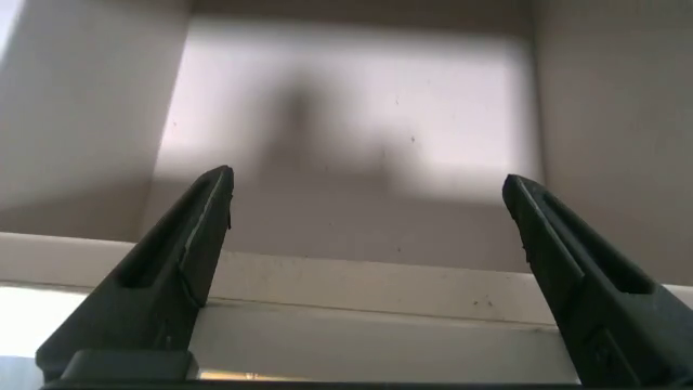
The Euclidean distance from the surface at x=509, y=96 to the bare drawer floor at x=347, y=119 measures 14 cm.
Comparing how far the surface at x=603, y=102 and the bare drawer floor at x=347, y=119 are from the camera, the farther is the bare drawer floor at x=347, y=119.
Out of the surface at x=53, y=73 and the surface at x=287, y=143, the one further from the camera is the surface at x=287, y=143.
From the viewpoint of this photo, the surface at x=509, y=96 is 30 cm away.
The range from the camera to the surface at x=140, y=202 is 26 cm.
